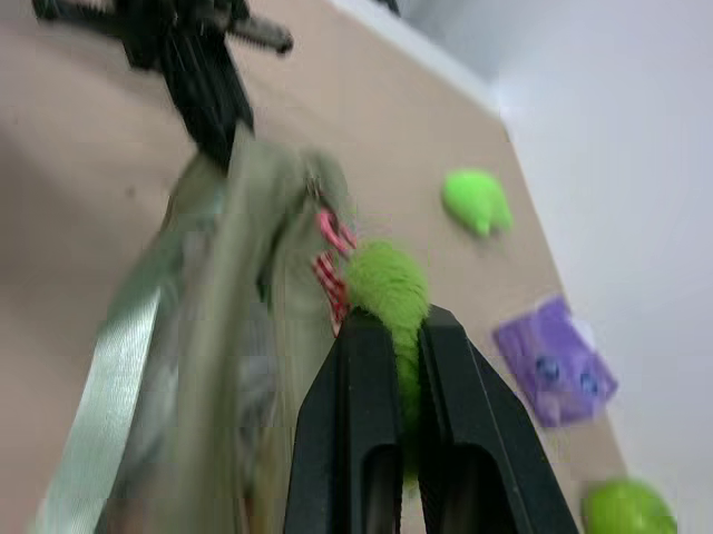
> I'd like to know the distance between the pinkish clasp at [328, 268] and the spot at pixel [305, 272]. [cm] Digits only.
1.4
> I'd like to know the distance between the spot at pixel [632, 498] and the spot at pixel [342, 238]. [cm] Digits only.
41.4
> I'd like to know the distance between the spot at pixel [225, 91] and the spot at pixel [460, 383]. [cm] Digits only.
17.3
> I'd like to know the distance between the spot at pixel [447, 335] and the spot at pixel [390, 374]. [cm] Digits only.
1.4
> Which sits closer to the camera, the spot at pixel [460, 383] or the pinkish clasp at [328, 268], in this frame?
spot at pixel [460, 383]
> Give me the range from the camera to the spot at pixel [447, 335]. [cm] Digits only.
7.6
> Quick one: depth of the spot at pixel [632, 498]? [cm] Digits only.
39.0
